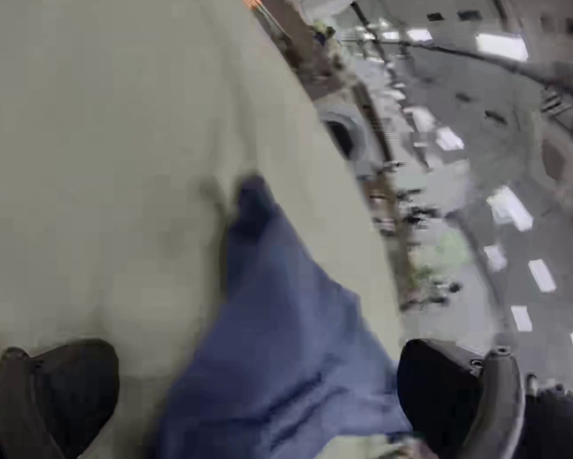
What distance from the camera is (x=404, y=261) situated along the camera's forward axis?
7.020 ft

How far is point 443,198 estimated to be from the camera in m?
6.31

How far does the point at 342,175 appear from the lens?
3.001 feet

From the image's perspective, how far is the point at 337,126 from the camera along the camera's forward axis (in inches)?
57.57

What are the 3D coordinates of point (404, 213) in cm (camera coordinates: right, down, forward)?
(229.2, -29.2, 458.8)

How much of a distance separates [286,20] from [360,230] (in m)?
1.23

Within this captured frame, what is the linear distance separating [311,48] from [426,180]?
6.50 m

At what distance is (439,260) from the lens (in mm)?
4906

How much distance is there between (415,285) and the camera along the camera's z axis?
2.37 metres

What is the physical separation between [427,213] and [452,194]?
277.8 cm

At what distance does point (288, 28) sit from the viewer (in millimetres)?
1164

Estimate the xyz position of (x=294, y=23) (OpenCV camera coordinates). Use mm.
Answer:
(82, -1139, 1110)

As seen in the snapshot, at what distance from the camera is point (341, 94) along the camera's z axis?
4.279ft

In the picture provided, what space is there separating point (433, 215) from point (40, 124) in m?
5.28

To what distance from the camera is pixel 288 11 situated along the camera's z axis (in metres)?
1.06

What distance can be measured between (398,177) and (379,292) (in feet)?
22.64

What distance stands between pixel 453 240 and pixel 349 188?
5.50m

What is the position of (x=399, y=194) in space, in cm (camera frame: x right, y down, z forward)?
(266.5, -79.1, 560.5)
